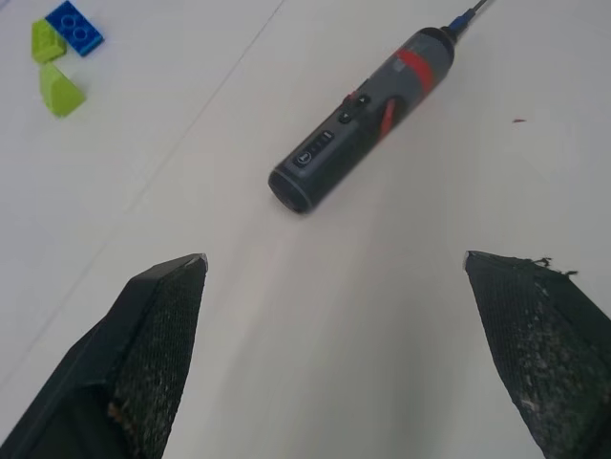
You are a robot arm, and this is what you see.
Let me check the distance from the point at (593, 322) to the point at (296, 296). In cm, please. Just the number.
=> 16.7
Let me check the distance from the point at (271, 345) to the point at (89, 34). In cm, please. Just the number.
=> 37.6
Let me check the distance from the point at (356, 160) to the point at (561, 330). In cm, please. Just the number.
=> 18.0
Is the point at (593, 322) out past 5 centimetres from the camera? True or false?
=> True
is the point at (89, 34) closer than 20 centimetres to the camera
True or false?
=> False
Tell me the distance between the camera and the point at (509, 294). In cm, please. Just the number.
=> 8.1
